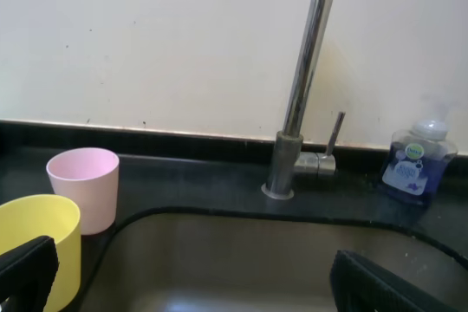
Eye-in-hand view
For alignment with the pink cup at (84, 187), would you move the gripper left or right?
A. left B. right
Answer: A.
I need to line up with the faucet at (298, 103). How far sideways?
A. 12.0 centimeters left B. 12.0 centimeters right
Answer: B.
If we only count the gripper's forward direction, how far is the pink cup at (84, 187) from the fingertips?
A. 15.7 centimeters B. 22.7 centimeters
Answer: A.
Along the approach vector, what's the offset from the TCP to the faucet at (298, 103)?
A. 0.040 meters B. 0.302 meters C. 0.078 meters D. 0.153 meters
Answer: B.
